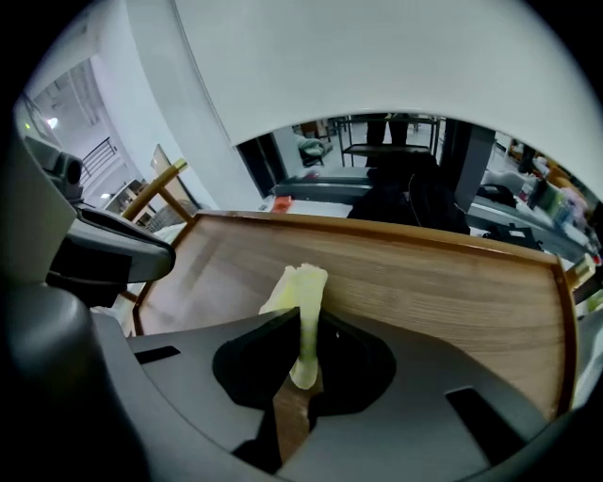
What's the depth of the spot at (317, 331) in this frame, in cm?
Estimated at 9.2 cm.
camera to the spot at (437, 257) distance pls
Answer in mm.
Somewhere near 99 mm.
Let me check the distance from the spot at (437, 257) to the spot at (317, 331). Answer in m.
I'd say 0.118 m.
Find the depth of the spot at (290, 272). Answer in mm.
Close to 132 mm.
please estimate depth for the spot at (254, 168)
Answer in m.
It's roughly 0.690 m from the lens.
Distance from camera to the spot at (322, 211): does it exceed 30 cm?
yes
